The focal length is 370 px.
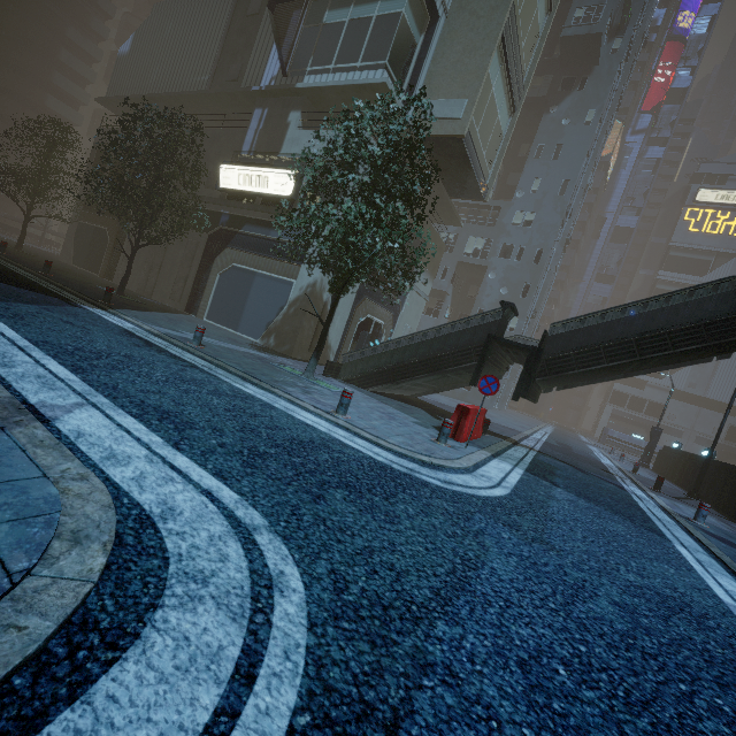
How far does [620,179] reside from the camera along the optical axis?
200ft

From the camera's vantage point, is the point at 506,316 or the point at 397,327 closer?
the point at 506,316

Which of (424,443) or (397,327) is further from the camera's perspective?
(397,327)

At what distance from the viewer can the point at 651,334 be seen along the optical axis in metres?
9.74

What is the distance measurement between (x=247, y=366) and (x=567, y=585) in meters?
8.16

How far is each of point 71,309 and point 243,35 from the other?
2004 cm

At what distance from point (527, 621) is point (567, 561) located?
1.81 metres

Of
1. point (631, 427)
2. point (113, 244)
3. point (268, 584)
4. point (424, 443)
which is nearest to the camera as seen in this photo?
point (268, 584)

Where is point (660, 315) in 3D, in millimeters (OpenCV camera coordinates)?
(7761, -1387, 9758)

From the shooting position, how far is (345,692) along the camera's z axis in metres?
1.71

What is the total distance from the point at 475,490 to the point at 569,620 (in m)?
2.76

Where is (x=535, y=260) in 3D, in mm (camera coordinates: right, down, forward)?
(14202, -9126, 31234)

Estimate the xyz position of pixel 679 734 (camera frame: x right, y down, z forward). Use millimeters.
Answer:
(1841, 2168, 2178)

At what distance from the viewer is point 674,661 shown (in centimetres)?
292

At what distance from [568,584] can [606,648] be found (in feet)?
2.80

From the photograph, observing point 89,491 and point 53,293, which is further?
point 53,293

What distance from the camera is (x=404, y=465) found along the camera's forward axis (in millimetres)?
5762

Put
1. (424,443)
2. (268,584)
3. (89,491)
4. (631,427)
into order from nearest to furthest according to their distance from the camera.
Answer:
1. (268,584)
2. (89,491)
3. (424,443)
4. (631,427)

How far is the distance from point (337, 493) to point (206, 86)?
26041 mm

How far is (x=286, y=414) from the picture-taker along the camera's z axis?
6.32 meters

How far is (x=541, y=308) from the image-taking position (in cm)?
3716

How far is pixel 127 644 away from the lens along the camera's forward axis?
1599mm

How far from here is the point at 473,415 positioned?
9.98m
